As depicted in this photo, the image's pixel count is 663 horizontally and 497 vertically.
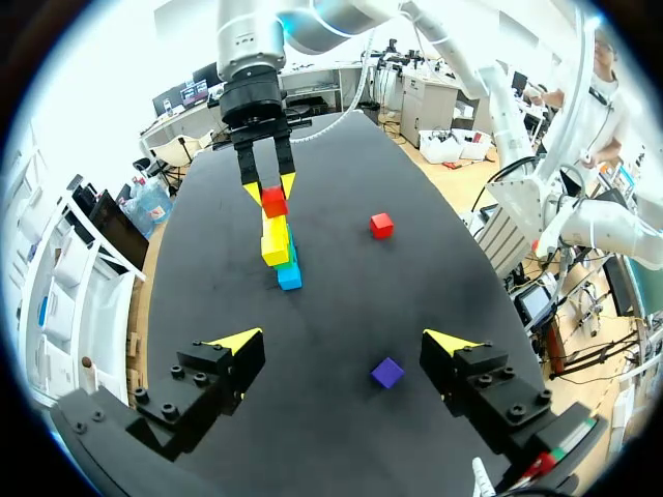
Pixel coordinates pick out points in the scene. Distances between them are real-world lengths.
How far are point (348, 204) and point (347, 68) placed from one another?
9.244ft

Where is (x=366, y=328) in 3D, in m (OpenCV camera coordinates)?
(0.035, 0.108, 0.297)

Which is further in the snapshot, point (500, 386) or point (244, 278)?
point (244, 278)

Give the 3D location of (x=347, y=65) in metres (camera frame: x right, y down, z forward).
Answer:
(0.064, -2.069, 1.742)

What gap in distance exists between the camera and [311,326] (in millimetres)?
303

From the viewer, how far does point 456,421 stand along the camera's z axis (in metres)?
0.204

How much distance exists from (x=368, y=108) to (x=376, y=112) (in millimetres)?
121

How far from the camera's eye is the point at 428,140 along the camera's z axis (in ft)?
5.629

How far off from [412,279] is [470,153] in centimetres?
220.5

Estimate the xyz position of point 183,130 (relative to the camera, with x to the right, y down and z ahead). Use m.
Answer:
(-2.358, -1.828, 2.230)

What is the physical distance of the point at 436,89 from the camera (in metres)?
1.408

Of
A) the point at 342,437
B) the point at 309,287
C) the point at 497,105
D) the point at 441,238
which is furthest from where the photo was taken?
the point at 497,105

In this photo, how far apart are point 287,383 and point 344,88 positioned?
3153 mm

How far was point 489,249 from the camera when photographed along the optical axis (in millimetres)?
645

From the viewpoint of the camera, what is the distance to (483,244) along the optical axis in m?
0.675

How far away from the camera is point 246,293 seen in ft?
1.098

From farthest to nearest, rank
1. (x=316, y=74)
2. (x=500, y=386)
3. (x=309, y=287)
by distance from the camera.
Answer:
1. (x=316, y=74)
2. (x=309, y=287)
3. (x=500, y=386)

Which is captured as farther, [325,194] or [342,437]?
[325,194]

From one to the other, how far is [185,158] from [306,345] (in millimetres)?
2060

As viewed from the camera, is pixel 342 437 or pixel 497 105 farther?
pixel 497 105

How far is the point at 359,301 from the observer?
12.65 inches

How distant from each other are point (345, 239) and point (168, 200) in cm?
213.4

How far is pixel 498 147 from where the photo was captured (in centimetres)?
49.6
